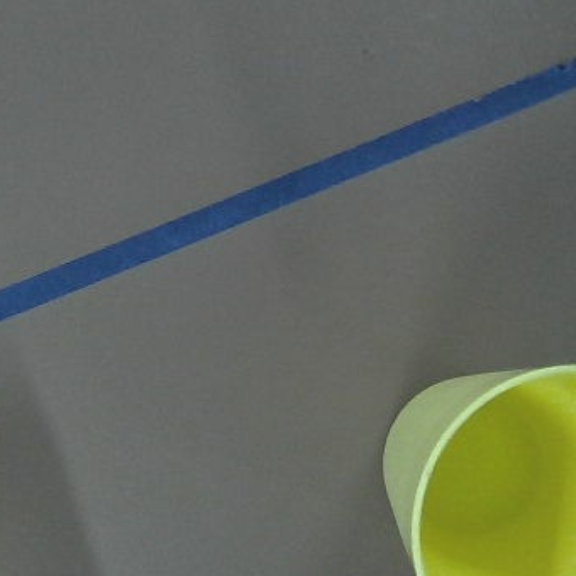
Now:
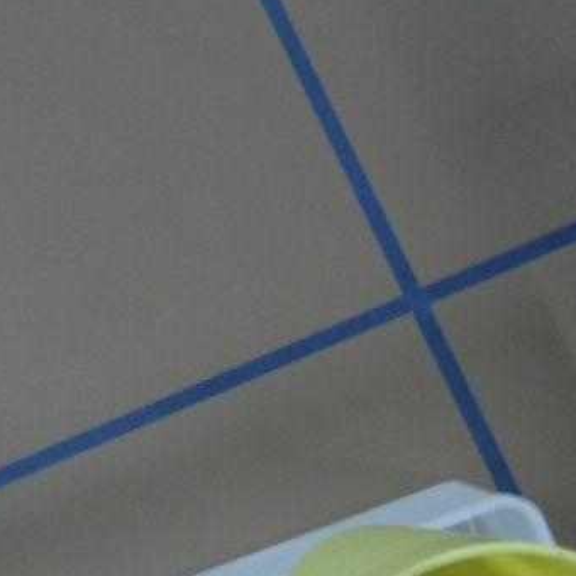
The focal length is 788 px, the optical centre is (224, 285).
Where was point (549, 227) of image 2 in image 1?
[45, 266]
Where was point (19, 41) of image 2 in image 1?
out of view
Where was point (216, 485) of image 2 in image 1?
out of view
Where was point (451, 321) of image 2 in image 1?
out of view
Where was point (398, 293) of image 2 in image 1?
out of view
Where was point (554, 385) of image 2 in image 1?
[33, 512]
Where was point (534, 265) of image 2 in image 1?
[17, 323]
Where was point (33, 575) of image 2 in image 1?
out of view
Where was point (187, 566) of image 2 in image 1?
out of view
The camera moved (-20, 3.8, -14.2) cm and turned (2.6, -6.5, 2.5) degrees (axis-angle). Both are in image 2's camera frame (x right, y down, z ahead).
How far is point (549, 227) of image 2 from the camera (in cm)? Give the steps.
Match in image 1: (45, 266)
Lens distortion: small
Corrected for the turn = (45, 266) rotated by (-2.6, 6.5, -2.5) degrees = (137, 308)
Disparity in x = 137 - 549 = -412 px
Pixels from centre = 137 - 224 = -87 px
Depth = (focal length * move right - pixels from centre * move ahead) / disparity = (788 * (-20) - (-87) * (-14.2)) / (-412) = (-15760 - 1235.4) / (-412) = -16995.4 / (-412) = 41.3 cm
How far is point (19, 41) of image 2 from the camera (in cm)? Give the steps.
Match in image 1: out of view, so can't triangulate
Depth: about 45.4 cm
